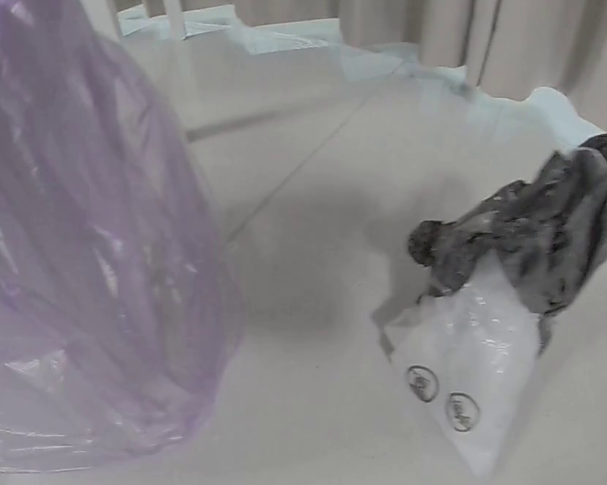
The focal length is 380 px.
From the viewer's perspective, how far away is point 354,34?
1.810 ft

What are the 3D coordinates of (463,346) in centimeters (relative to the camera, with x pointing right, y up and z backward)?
(9.4, -5.5, -21.5)

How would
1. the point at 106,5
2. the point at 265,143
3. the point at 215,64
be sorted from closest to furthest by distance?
the point at 106,5, the point at 265,143, the point at 215,64

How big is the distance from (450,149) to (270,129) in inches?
8.08

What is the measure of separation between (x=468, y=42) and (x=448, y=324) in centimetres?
40.5

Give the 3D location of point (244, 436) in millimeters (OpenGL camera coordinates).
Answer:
(-33, -124, -224)

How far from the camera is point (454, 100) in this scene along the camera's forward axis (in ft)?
1.713

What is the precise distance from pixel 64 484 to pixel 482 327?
10.95 inches

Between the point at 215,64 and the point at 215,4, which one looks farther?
the point at 215,4

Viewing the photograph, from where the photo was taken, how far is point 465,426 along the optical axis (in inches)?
8.19

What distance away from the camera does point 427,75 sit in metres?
0.569

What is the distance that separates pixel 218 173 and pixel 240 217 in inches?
2.87

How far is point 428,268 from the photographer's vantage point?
1.068 ft

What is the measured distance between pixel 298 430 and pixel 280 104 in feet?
1.319

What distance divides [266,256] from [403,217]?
13.3 centimetres

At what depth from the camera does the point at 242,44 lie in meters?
0.645

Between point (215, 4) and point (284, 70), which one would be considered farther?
point (215, 4)

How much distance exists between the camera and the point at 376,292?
307 millimetres

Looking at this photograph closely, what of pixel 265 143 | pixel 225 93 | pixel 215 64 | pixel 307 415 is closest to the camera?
pixel 307 415

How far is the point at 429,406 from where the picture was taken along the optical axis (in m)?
0.229

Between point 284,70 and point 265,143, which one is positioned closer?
point 265,143

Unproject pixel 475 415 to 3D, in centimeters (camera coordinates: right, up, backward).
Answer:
(10.3, -9.2, -20.6)

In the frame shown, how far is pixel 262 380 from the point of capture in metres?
0.251
